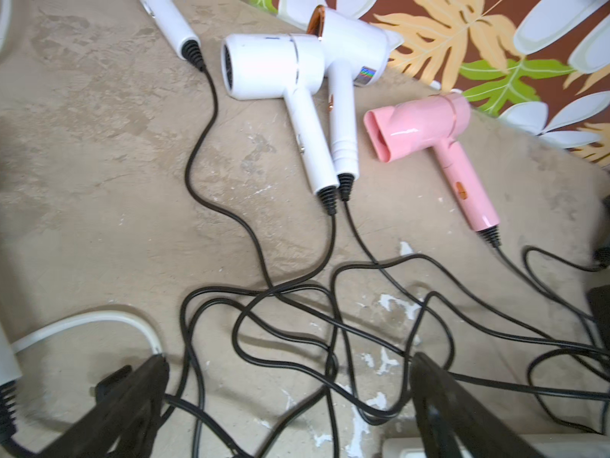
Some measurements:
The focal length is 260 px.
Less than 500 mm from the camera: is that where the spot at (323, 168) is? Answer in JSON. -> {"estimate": true}
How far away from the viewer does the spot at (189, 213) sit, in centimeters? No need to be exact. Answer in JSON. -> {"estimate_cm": 26}
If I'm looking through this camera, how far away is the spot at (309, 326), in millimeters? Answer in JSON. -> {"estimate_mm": 261}
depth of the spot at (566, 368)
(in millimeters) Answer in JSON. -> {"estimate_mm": 361}
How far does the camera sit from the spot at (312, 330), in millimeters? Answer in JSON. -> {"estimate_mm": 261}
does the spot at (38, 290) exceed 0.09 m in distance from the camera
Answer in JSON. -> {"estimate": true}
